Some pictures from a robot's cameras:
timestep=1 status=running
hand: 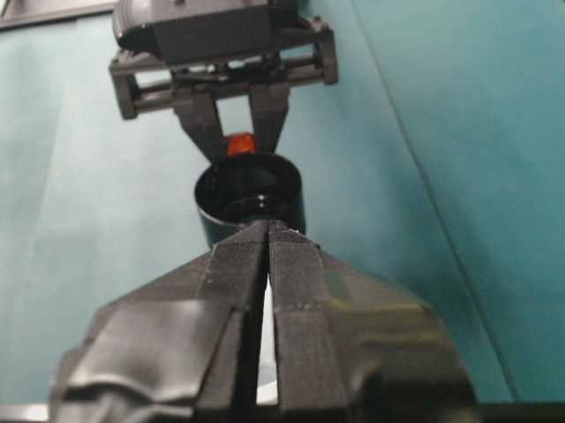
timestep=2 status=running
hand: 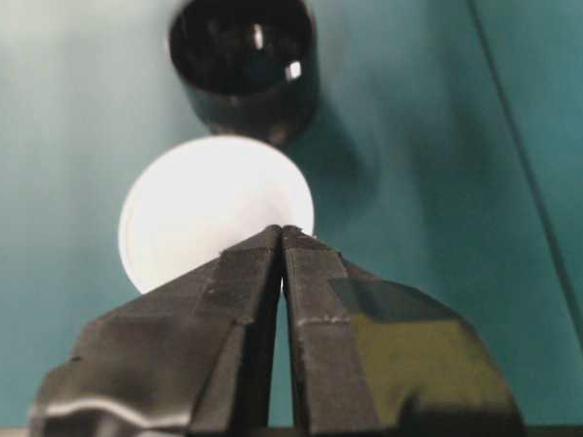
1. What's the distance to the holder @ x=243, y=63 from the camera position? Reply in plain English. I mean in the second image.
The holder @ x=243, y=63 appears at a camera distance of 13.1 inches.
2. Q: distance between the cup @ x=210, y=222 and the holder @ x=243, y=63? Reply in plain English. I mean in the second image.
The estimated distance from the holder @ x=243, y=63 to the cup @ x=210, y=222 is 3.8 inches.
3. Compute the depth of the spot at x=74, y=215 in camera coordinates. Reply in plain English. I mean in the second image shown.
Relative to the camera, the spot at x=74, y=215 sits at a depth of 13.4 inches.
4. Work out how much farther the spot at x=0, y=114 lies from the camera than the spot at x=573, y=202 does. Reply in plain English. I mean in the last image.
The range offset of the spot at x=0, y=114 beyond the spot at x=573, y=202 is 2.3 inches.
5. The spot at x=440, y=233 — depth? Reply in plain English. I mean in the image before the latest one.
The spot at x=440, y=233 is at a depth of 17.6 inches.
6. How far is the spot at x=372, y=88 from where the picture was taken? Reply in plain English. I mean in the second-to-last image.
The camera depth at the spot at x=372, y=88 is 23.4 inches.
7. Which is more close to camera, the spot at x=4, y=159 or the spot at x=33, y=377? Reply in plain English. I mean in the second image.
Of the spot at x=4, y=159 and the spot at x=33, y=377, the lower depth value goes to the spot at x=33, y=377.
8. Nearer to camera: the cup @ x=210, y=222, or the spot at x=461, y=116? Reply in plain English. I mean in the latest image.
Of the cup @ x=210, y=222 and the spot at x=461, y=116, the lower depth value goes to the cup @ x=210, y=222.
